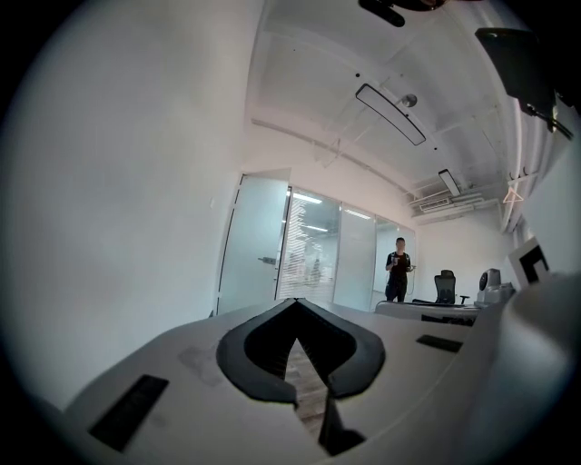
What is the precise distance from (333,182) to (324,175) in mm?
233

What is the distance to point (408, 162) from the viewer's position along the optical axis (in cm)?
232.1

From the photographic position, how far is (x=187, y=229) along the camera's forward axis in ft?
2.418

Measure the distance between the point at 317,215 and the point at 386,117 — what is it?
6.457 ft

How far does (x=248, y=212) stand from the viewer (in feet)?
6.172

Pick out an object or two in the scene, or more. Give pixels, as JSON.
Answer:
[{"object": "office chair", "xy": [445, 286]}, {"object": "glass wall", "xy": [354, 259]}]

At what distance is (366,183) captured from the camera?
2.995 m

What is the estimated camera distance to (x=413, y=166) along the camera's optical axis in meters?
2.395

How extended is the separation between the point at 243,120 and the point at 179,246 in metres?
1.475

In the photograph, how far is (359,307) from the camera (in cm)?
251.0

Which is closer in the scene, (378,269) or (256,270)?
(256,270)

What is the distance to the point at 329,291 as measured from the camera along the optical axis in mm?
2330

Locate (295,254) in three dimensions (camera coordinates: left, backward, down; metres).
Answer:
(-0.048, -2.220, 0.389)

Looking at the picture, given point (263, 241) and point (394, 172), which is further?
point (394, 172)

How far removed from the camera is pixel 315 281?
89.48 inches

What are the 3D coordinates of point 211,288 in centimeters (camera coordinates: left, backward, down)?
(107.7, -160.7, 76.8)

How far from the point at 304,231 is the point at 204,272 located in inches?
63.19
